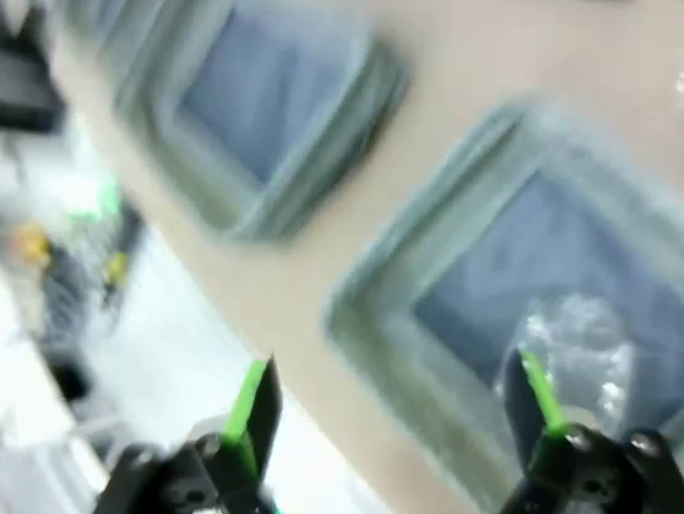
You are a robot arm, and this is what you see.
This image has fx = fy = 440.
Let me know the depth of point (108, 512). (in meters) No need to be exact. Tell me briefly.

Depth: 0.08 m.

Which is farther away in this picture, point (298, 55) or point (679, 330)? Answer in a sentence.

My answer is point (298, 55).

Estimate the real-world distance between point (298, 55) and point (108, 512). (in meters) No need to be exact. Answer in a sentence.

They're about 0.41 m apart.

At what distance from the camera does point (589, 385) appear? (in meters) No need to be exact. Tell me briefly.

About 0.29 m from the camera.

